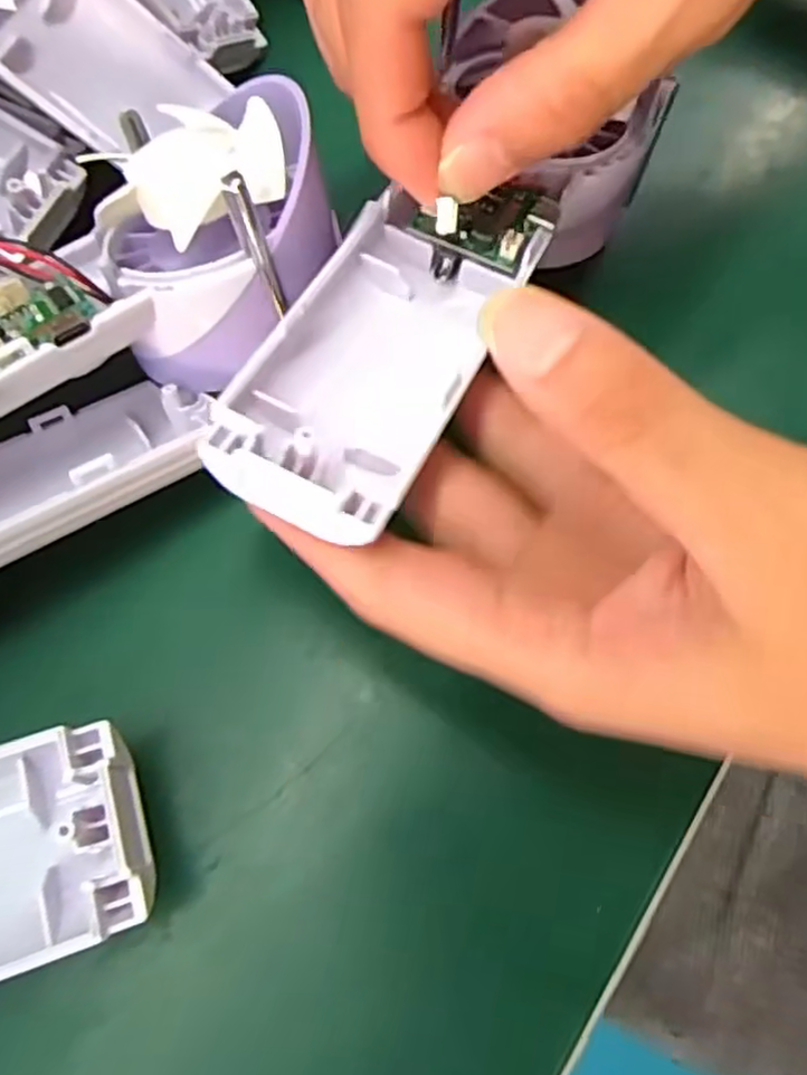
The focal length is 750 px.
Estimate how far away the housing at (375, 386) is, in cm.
17.0
